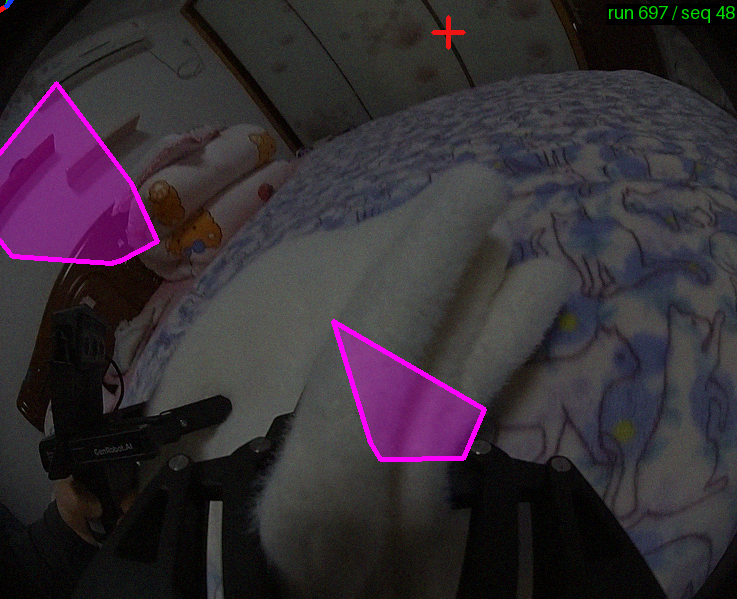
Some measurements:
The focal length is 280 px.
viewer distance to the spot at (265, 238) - 551 mm
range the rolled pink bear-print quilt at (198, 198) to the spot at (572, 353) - 974 mm
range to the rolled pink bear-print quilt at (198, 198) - 724 mm
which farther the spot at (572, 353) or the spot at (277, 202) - the spot at (277, 202)
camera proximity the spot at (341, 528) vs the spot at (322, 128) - the spot at (341, 528)
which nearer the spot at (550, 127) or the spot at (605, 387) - the spot at (605, 387)
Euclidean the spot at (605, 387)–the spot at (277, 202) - 829 mm
